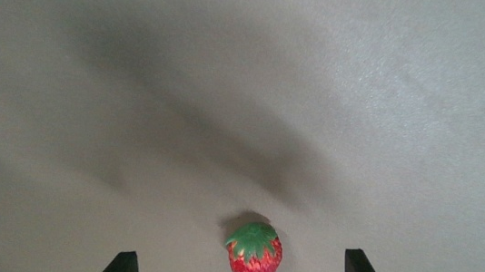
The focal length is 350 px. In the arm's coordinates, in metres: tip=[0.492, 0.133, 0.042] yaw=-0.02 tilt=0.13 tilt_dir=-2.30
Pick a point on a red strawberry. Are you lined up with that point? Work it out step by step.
Red strawberry: at (254, 246)
Spot straight below the gripper: (253, 215)
Offset right in the picture ≈ 0.001 m
Offset up in the picture ≈ -0.014 m
Picture right, in the arm's axes = (cos(yaw), sin(yaw)) = (cos(-0.02), sin(-0.02)) = (1.000, -0.020)
Picture up, in the arm's axes = (-sin(yaw), cos(yaw)) = (0.020, 1.000)
Move = offset right · picture right + offset up · picture up = 0.001 · (1.000, -0.020) + (-0.014) · (0.020, 1.000) = (0.001, -0.014) m
Goal = tip + move = (0.492, 0.133) + (0.001, -0.014) = (0.493, 0.119) m
Distance to move = √(0.001² + (-0.014)²) = 0.014 m
Lined up (within 0.02 m)? 0.014 < 0.02, so yes
